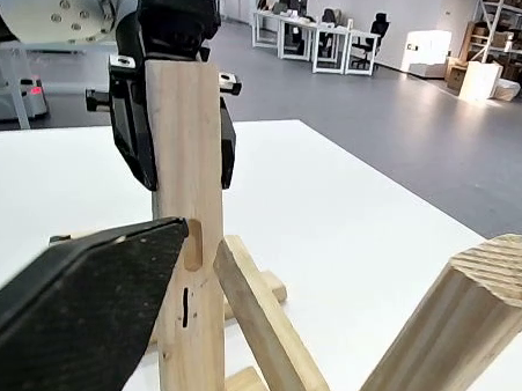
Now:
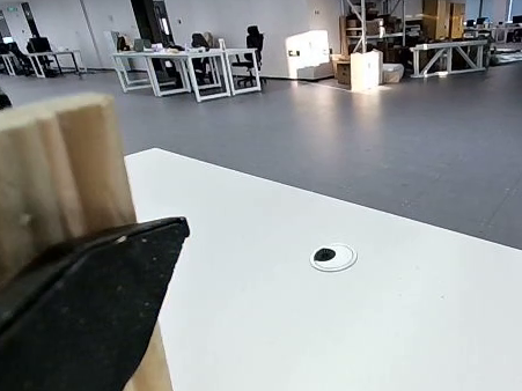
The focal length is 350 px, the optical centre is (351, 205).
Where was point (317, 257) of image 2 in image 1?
hidden
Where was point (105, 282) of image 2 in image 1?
on the gripper
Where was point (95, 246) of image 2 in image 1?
on the gripper
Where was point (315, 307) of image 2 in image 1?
hidden
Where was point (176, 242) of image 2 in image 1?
on the gripper
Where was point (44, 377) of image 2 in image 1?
on the gripper
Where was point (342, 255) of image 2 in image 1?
hidden
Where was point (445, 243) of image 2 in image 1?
out of view
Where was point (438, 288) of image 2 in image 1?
out of view
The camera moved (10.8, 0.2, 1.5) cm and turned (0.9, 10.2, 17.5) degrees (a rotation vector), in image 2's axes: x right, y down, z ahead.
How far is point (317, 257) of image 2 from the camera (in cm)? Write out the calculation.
In image 1: hidden, so can't triangulate
Estimated depth ≈ 43.9 cm
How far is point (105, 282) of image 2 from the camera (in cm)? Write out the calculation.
In image 1: it moves with the camera, so can't triangulate
Estimated depth ≈ 6.7 cm
